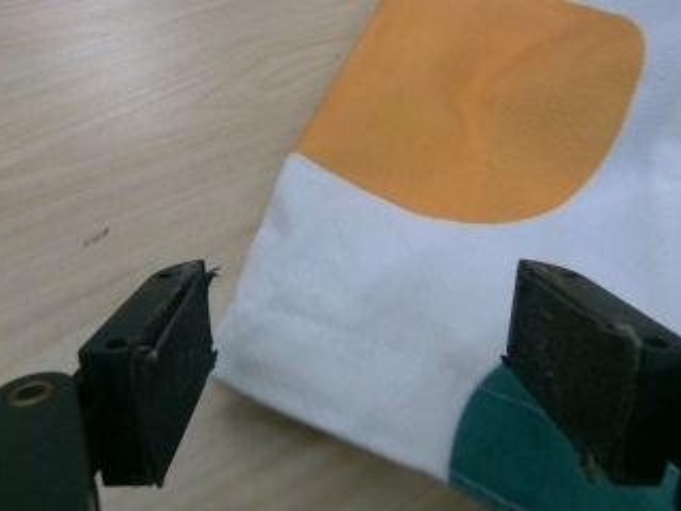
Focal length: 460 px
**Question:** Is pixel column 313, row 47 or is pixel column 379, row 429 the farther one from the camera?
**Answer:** Pixel column 313, row 47

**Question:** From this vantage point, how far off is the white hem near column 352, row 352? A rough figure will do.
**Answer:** 6 inches

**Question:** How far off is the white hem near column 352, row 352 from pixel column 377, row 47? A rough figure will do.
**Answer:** 6 inches

